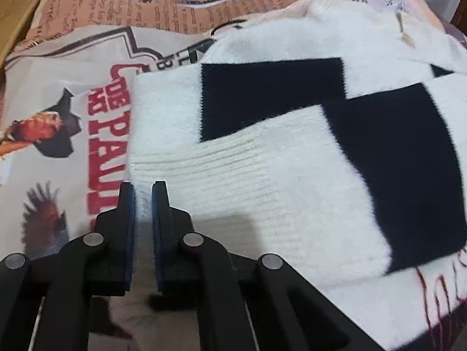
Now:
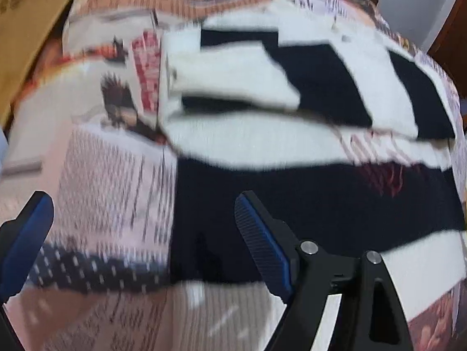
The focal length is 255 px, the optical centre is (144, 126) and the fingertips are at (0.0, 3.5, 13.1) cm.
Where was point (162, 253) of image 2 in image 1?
out of view
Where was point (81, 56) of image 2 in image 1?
[3, 143]
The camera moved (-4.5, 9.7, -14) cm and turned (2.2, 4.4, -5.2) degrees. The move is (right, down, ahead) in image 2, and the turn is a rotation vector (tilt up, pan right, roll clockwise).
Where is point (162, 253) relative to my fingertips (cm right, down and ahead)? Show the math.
In image 1: out of view, so can't triangulate
Estimated depth ≈ 17.4 cm
Right of the camera ≈ 1.4 cm
Down from the camera ≈ 9.4 cm
From the fingertips = (right, down, depth) - fingertips = (1.4, 9.4, 17.4) - (0.0, 3.5, 13.1) = (1.4, 5.9, 4.3) cm
Is that point where the fingertips would close? no
